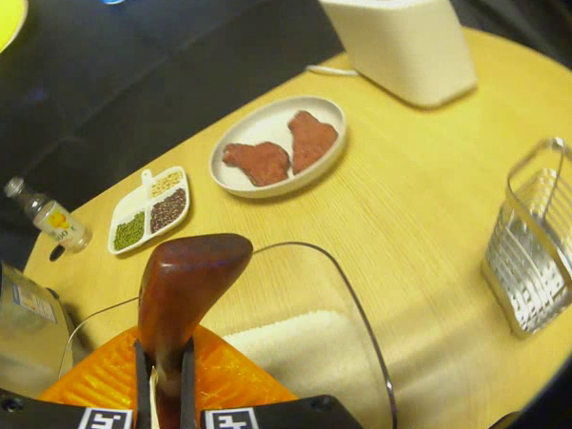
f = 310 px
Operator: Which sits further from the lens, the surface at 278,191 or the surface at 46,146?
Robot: the surface at 46,146
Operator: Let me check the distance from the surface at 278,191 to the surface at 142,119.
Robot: 16.1 inches
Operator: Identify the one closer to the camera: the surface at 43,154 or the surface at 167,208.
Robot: the surface at 167,208
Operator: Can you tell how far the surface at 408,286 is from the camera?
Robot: 9.4 inches
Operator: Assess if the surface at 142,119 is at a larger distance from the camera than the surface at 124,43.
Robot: yes
